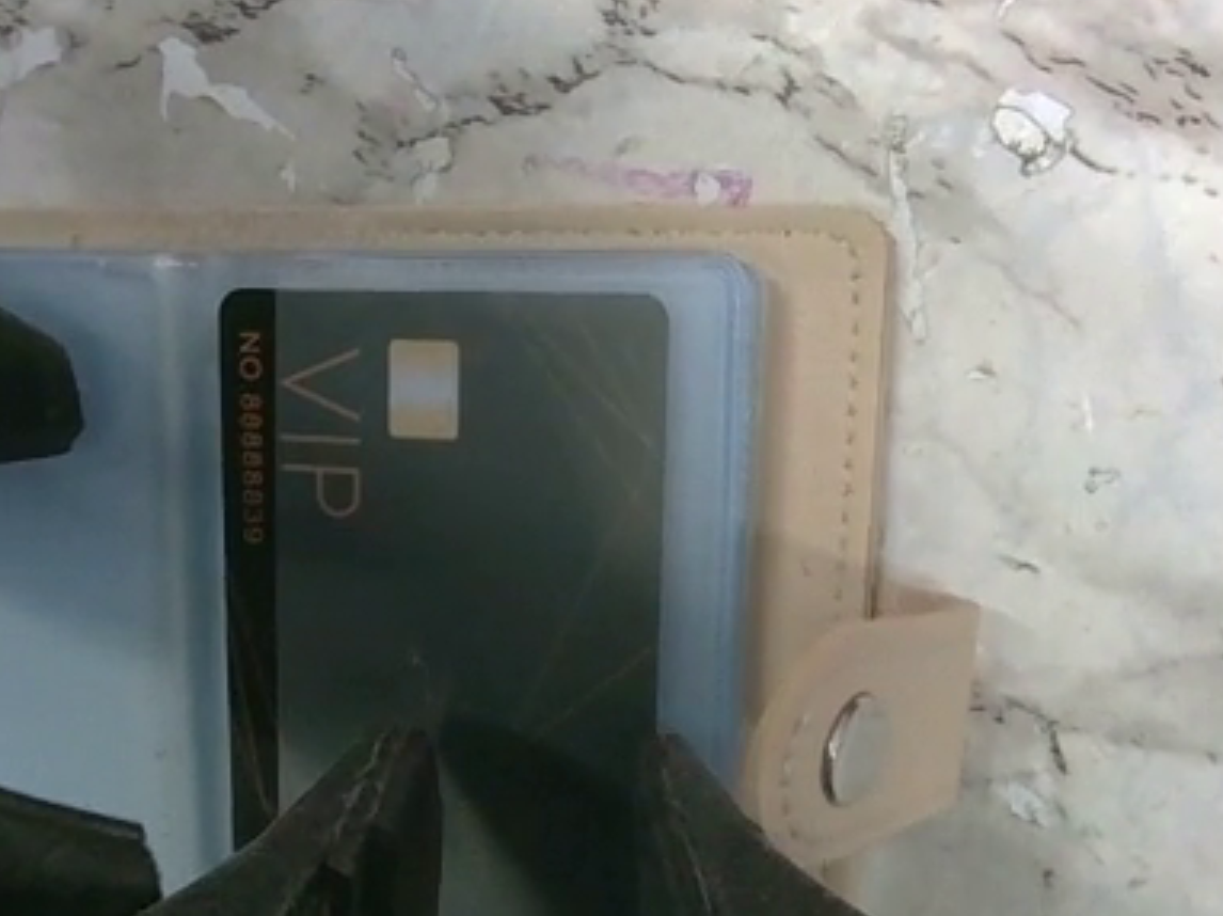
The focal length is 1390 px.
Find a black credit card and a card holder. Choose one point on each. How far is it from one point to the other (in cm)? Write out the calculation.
Black credit card: at (446, 417), depth ≈ 15.7 cm
Card holder: at (859, 674), depth ≈ 15.0 cm
Gap across the image ≈ 5.3 cm
Depth gap = 15.7 − 15.0 = 0.7 cm
Straight-line distance = √(gap across the image² + depth gap²) = √(5.3² + 0.7²) = 5.3 cm
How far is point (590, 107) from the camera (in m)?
0.158
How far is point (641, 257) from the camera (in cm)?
15.2
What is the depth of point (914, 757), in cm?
15.5
